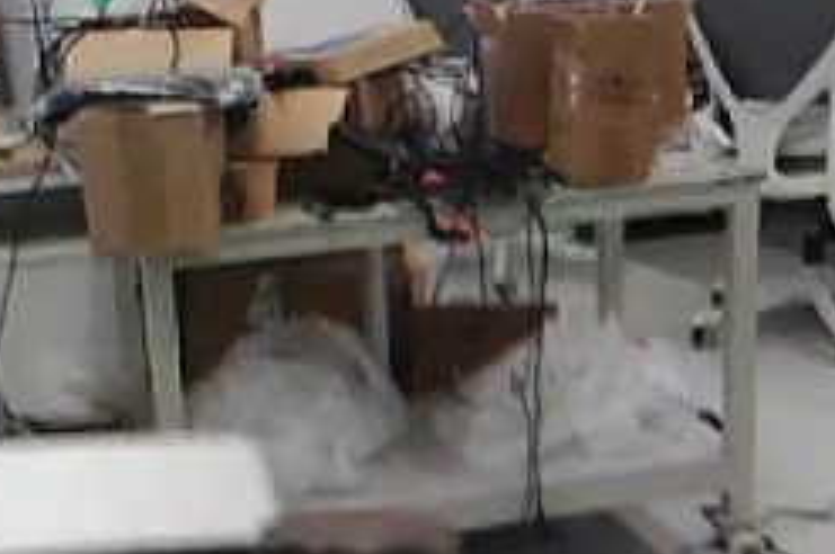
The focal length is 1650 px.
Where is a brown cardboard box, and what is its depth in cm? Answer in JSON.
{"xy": [150, 160], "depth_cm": 211.1}
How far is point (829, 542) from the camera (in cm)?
252.6
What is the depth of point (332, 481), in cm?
246.6
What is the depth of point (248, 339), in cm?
259.5
